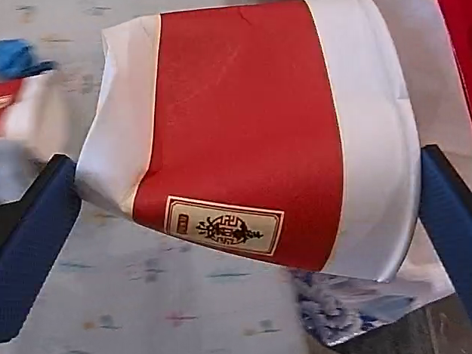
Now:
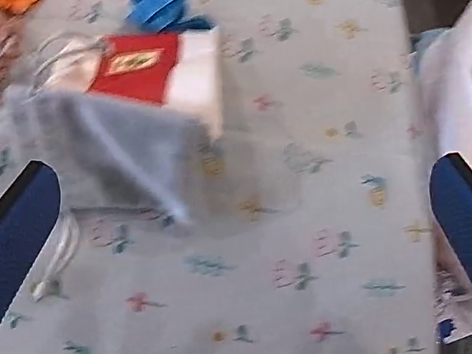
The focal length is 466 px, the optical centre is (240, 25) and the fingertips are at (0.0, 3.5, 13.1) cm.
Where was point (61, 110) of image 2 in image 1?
out of view
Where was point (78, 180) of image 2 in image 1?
out of view
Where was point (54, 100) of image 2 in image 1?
out of view
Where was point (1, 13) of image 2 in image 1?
out of view
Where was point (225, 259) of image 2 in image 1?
[83, 259]
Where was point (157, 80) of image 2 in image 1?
out of view
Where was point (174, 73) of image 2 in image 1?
[10, 110]
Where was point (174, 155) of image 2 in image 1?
[11, 175]
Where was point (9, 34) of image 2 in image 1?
out of view
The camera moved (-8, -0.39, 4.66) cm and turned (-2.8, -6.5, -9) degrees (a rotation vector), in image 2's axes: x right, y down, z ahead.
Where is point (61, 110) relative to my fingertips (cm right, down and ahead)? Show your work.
Same point in image 1: out of view, so can't triangulate
Depth by eye ≈ 19.7 cm
Right of the camera ≈ -8.1 cm
Down from the camera ≈ 3.8 cm
Offset = (right, down, depth) - fingertips = (-8.1, 3.8, 19.7) - (0.0, 3.5, 13.1) = (-8.1, 0.3, 6.6) cm
Would the fingertips close on that exact spot? no
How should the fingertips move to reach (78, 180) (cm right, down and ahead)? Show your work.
Same point in image 1: out of view, so can't triangulate
Depth by eye ≈ 21.5 cm
Right of the camera ≈ -8.1 cm
Down from the camera ≈ 7.8 cm
Offset = (right, down, depth) - fingertips = (-8.1, 7.8, 21.5) - (0.0, 3.5, 13.1) = (-8.1, 4.3, 8.4) cm
Would the fingertips close on that exact spot? no
